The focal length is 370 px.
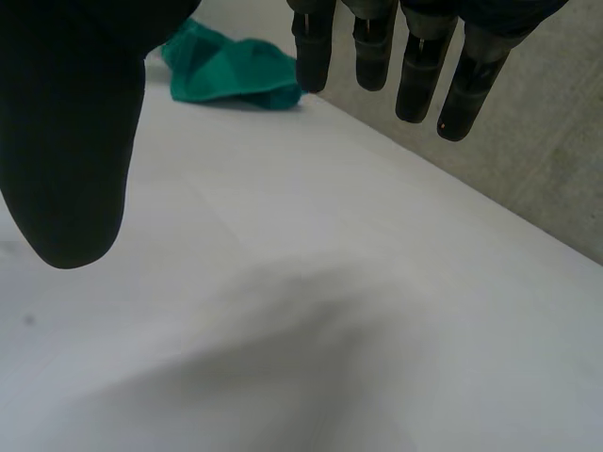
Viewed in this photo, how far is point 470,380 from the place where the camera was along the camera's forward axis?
23.2 centimetres

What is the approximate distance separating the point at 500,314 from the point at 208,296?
24.7 centimetres

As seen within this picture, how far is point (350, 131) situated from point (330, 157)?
223 mm

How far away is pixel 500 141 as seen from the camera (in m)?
0.639

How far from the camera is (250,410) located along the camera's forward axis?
167 millimetres

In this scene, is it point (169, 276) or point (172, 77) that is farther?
point (172, 77)

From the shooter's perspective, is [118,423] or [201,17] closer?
[118,423]

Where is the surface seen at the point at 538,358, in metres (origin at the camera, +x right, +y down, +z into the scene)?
(0.183, 0.103, 0.280)

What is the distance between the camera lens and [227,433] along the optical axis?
0.509 ft

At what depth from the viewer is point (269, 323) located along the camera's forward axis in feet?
0.709

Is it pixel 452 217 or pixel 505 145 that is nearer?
pixel 452 217

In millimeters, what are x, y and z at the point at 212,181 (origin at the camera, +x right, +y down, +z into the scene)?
(-78, -38, 338)

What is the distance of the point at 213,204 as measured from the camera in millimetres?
305

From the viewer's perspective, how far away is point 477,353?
0.258m

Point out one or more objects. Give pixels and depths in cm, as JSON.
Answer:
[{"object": "green towel", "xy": [236, 72], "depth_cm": 53.7}]

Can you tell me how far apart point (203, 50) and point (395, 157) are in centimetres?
36.5

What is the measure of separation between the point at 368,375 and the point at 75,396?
14.3cm

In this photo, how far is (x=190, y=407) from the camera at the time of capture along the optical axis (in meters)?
0.159
